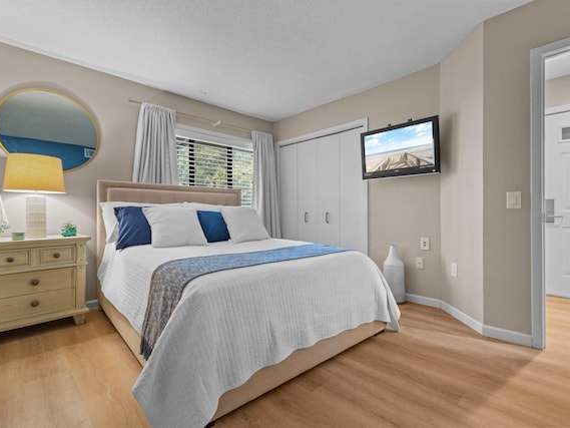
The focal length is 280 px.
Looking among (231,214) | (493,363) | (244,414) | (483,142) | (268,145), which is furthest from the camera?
(268,145)

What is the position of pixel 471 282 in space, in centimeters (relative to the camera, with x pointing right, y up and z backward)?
(166, -61, -252)

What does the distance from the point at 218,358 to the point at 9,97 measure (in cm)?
304

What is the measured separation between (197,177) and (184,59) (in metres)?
1.56

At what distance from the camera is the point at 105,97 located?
121 inches

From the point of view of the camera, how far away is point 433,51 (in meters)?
2.76

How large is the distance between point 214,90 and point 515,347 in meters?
3.90

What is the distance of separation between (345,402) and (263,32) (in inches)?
108

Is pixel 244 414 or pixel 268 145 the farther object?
pixel 268 145

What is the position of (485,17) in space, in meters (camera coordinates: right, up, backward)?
(1.61, 1.58, -2.29)

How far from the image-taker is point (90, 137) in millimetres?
2965

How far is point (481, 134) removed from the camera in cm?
239

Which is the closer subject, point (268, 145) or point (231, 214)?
point (231, 214)

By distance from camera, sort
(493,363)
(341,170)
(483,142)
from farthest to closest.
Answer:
(341,170) > (483,142) > (493,363)

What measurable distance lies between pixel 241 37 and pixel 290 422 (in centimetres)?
279

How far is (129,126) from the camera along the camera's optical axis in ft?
10.7

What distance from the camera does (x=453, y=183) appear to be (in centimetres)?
279

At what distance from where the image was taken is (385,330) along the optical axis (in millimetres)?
2455

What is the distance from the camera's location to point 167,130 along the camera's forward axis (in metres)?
3.45

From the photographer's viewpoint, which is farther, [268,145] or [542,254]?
[268,145]

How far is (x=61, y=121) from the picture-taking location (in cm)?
278

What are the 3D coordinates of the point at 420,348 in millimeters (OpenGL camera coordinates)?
(1012, -1006, -2119)

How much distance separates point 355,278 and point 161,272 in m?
1.34
